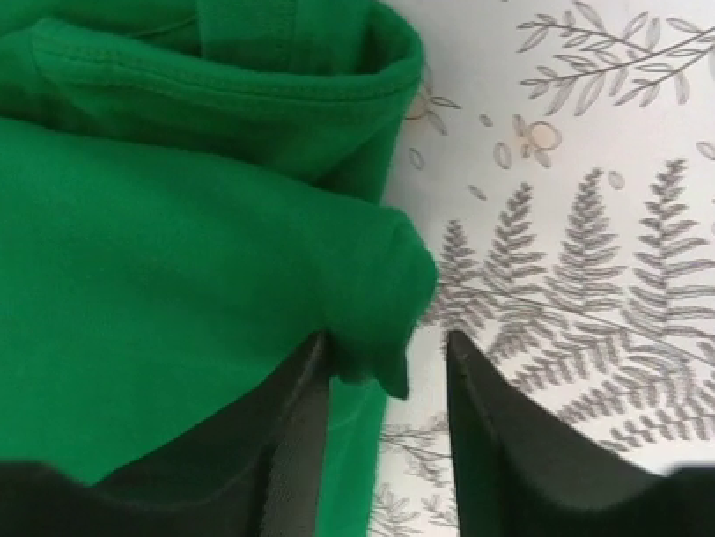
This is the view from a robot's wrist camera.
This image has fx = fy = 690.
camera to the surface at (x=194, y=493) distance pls around 67mm
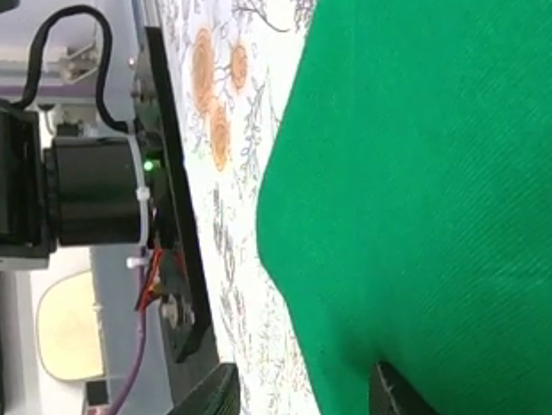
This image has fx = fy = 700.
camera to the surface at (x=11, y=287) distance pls around 2311mm
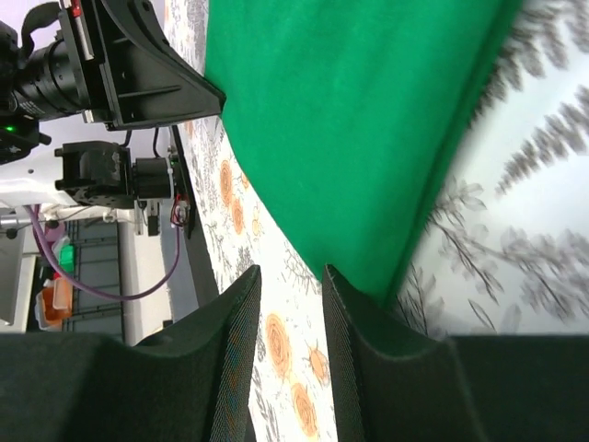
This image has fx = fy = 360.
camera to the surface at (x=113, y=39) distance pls around 263mm
